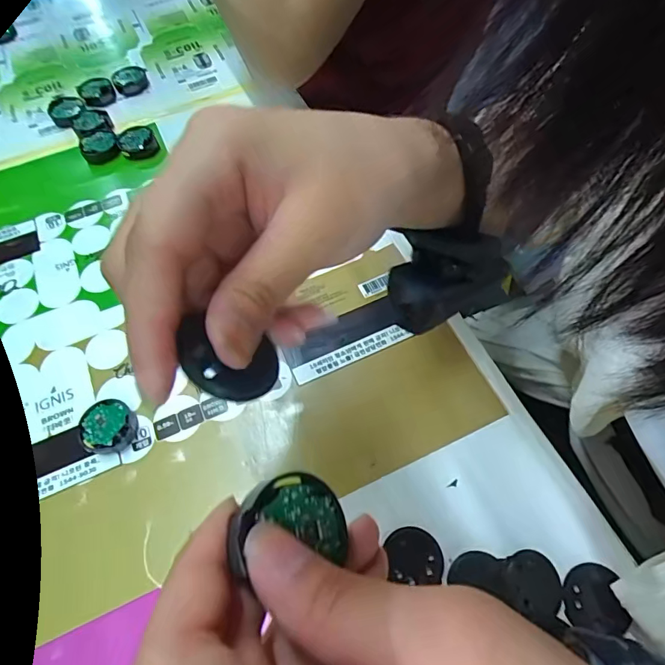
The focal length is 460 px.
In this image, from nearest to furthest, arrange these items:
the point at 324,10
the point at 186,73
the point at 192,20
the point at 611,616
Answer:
the point at 611,616 → the point at 324,10 → the point at 186,73 → the point at 192,20

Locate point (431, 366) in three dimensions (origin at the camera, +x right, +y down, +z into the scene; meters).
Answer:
(0.061, 0.021, 0.284)

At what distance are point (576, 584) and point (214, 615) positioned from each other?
0.20m

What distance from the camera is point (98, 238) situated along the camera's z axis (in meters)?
0.34

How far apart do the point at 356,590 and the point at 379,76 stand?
0.55 meters

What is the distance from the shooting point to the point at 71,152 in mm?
378

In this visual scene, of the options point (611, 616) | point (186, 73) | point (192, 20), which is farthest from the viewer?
point (192, 20)

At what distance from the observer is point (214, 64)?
442 millimetres

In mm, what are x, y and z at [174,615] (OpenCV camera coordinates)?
(-30, 54, 89)

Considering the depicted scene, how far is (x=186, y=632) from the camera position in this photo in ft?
0.28

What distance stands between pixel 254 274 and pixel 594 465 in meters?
0.25

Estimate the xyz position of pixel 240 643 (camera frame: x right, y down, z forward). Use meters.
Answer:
(-0.019, 0.065, 0.096)

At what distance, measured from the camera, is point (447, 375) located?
11.09 inches

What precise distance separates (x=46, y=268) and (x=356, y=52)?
1.187 feet

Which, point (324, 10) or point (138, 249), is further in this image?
point (324, 10)

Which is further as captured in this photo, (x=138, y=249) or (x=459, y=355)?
(x=459, y=355)

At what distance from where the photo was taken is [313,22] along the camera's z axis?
0.32 meters

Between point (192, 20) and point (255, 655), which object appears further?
point (192, 20)

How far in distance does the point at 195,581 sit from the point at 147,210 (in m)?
0.09

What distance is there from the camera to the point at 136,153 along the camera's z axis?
1.232 ft

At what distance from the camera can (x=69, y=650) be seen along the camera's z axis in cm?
21.7

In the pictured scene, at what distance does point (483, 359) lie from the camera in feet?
0.90

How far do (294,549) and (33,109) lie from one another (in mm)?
479
